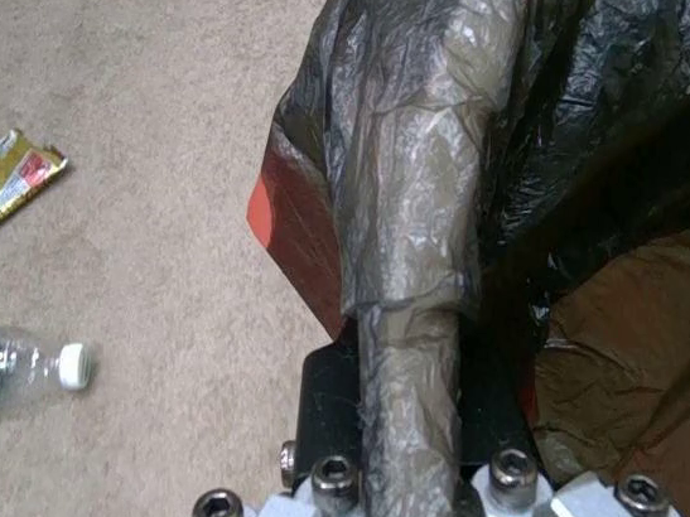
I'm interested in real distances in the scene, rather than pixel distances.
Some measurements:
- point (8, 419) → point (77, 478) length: 9.6 centimeters
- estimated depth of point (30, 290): 65.4 centimeters
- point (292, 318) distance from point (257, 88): 28.7 centimeters
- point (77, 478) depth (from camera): 53.1 centimeters
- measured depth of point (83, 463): 53.7 centimeters
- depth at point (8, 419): 57.1 centimeters
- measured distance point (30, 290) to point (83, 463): 19.0 centimeters
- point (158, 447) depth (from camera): 53.8 centimeters
